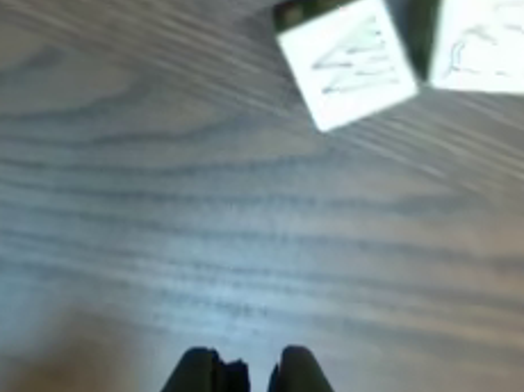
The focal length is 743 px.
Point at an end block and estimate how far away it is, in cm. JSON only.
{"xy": [349, 58], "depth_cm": 19.8}
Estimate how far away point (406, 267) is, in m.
0.253
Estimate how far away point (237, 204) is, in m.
0.245
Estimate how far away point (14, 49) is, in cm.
22.7
